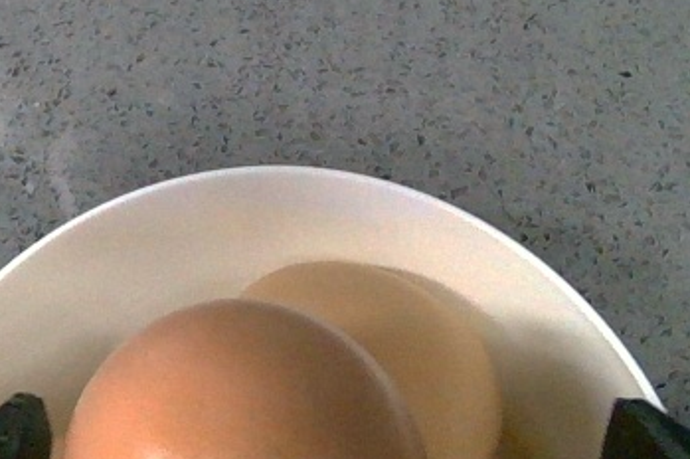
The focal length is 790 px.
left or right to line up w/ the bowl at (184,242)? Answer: Left.
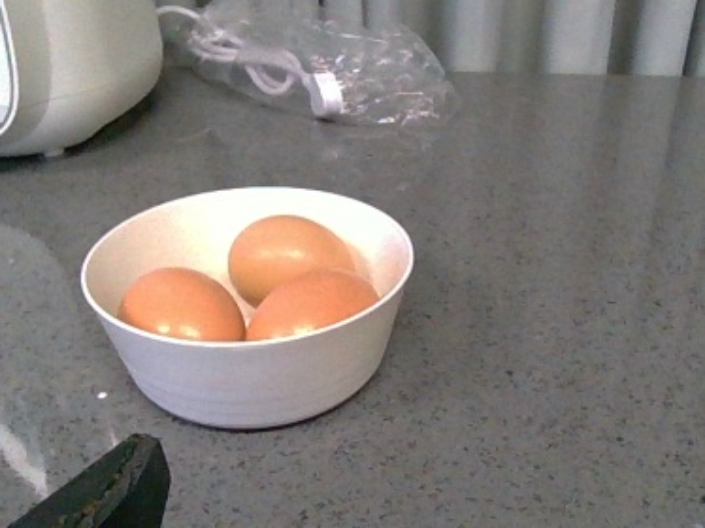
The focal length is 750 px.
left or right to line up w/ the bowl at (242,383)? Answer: Left.
